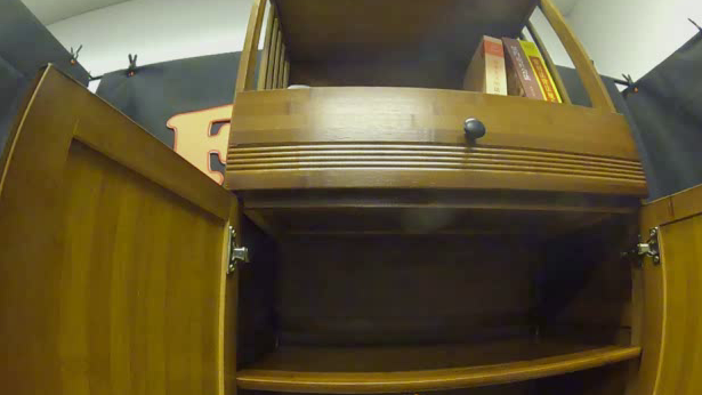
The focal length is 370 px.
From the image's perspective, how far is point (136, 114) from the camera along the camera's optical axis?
3.380 ft

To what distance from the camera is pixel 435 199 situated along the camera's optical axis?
38.7 centimetres

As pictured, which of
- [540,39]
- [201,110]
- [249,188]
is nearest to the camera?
[249,188]

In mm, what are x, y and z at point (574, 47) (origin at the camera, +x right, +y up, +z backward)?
(378, 293, -479)

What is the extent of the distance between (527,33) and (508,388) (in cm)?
90.0

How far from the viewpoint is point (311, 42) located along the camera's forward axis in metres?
0.836

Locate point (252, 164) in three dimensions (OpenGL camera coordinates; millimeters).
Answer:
(-107, 42, -392)

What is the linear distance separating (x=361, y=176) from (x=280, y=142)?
10.1cm

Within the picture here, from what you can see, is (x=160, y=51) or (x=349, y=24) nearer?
(x=349, y=24)

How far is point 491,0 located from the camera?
0.638 meters

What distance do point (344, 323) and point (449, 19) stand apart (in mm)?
765

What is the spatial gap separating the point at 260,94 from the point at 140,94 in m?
0.914

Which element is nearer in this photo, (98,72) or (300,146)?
(300,146)

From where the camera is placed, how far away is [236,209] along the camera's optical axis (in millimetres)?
392

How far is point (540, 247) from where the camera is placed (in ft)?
2.357

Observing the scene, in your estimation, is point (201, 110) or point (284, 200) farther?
point (201, 110)

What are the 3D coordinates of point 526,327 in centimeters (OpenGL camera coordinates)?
(38.6, -29.7, -67.3)

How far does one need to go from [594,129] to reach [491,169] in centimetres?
18.9

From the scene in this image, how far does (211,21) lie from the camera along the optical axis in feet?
4.125

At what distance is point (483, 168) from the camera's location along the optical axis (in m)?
0.390

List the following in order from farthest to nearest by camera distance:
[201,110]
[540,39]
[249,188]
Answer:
[201,110]
[540,39]
[249,188]

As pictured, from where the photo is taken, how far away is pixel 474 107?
1.380ft

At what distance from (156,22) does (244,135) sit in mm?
1349
